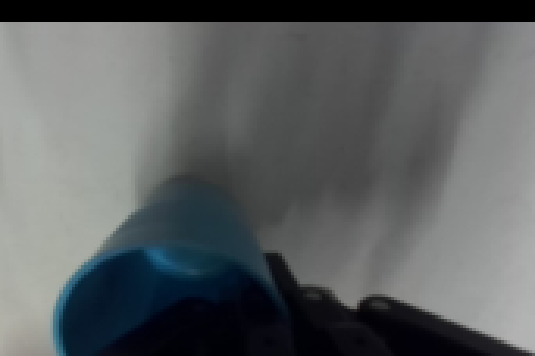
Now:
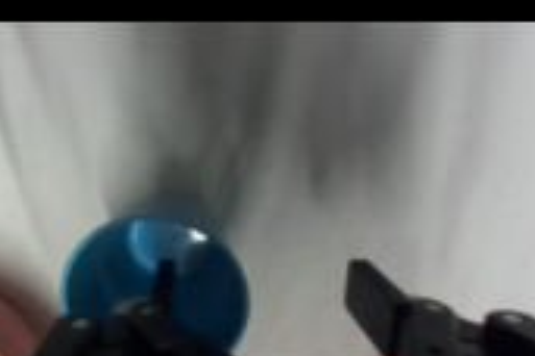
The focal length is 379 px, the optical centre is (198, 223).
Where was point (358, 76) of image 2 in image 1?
[302, 125]
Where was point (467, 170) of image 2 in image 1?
[398, 248]
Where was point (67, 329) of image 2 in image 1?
on the gripper
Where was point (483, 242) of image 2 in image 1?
hidden
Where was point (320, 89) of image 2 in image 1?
[261, 129]
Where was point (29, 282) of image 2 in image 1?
out of view
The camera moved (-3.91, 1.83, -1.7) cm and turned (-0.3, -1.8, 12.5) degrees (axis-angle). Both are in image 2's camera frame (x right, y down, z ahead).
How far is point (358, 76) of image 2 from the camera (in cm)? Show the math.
Match in image 1: (302, 125)
Lens distortion: small
Without the rotation = (302, 125) rotated by (0.3, 1.8, -12.5) degrees = (291, 100)
Disparity in x = 291 − 358 = -67 px
Pixels from centre = 291 − 198 = 93 px
Depth = (focal length × move right − pixels from centre × move ahead) ÷ disparity = (379 × (-3.91) − 93 × (-1.7)) ÷ (-67) = (-1481.89 − (-158.1)) ÷ (-67) = -1323.79 ÷ (-67) = 19.8 cm
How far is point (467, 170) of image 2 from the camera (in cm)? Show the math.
Match in image 1: (398, 248)
Lens distortion: small
Without the rotation = (398, 248) rotated by (0.3, 1.8, -12.5) degrees = (414, 200)
Disparity in x = 414 − 467 = -53 px
Pixels from centre = 414 − 198 = 216 px
Depth = (focal length × move right − pixels from centre × move ahead) ÷ disparity = (379 × (-3.91) − 216 × (-1.7)) ÷ (-53) = (-1481.89 − (-367.2)) ÷ (-53) = -1114.69 ÷ (-53) = 21.0 cm
